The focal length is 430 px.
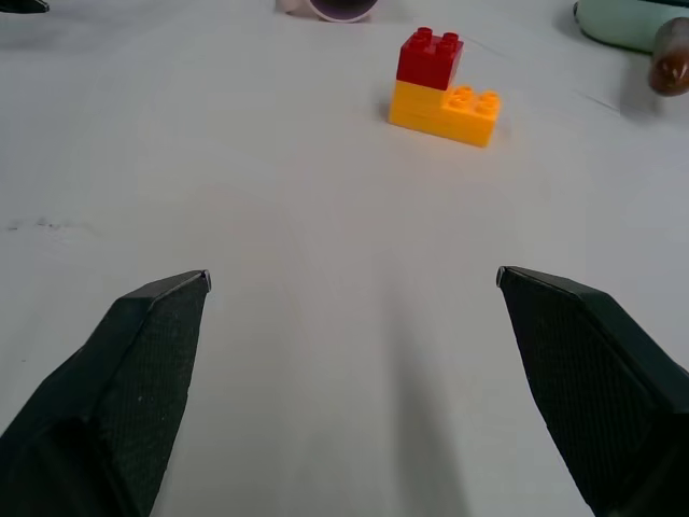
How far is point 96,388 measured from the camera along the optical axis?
57mm

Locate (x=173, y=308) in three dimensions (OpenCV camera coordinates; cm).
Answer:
(-3.1, 1.0, 8.1)

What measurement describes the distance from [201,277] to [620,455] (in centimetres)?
8.6

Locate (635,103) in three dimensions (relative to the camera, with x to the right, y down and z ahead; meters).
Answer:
(0.234, -0.121, 0.329)

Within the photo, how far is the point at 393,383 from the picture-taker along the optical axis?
15.5cm

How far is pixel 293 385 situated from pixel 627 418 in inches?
4.29

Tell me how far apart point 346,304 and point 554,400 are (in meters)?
0.108

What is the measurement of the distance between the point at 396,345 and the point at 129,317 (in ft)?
0.378

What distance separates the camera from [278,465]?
0.129 meters

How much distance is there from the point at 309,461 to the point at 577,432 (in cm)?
8.6

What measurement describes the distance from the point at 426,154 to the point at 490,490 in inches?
7.67

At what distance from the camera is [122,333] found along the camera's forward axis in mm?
66

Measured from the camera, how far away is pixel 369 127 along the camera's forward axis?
285mm

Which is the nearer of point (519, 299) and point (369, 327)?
point (519, 299)

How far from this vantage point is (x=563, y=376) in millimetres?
75

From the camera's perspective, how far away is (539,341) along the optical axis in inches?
3.30

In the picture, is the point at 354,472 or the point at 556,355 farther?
the point at 354,472

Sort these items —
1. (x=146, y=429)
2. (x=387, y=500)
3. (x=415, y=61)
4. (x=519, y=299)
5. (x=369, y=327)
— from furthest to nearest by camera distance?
(x=415, y=61) → (x=369, y=327) → (x=387, y=500) → (x=519, y=299) → (x=146, y=429)

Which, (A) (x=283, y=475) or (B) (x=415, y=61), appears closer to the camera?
(A) (x=283, y=475)

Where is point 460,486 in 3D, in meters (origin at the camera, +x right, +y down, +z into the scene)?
(0.038, 0.071, 0.129)

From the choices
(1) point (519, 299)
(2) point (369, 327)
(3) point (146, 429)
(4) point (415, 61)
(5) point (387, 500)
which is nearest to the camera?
(3) point (146, 429)

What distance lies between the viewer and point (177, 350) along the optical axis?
81 mm

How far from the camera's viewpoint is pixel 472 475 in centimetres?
13.2
